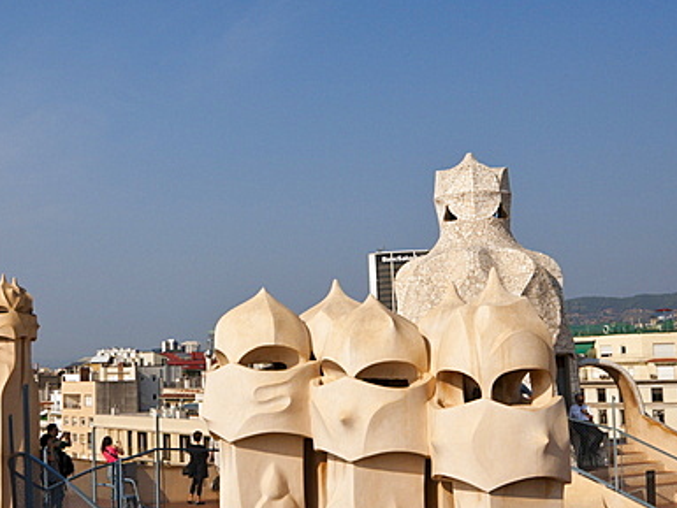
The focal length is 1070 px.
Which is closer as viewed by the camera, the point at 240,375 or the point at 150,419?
the point at 240,375

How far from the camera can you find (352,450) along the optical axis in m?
6.83

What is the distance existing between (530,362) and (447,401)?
24.9 inches

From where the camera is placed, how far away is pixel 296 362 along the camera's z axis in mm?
7325

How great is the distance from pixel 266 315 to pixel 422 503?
157cm

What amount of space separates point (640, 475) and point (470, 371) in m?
11.7

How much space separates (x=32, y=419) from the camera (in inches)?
552

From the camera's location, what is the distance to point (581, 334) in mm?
67940

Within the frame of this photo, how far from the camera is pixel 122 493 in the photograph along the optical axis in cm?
1048

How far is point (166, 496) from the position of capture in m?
17.0

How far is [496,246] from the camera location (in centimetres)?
1702

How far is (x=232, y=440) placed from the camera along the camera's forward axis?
23.7 feet

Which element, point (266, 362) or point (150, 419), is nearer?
point (266, 362)

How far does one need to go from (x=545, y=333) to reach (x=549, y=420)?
51cm

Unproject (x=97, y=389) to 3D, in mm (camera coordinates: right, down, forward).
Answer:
(-15483, 8734, 67535)

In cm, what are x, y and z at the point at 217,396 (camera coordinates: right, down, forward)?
(-84, 98, 730)

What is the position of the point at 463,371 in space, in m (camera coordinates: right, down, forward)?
(0.74, 0.72, 6.70)

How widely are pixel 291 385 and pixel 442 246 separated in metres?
10.4

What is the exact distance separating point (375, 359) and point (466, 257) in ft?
32.6

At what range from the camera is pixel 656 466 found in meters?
18.2
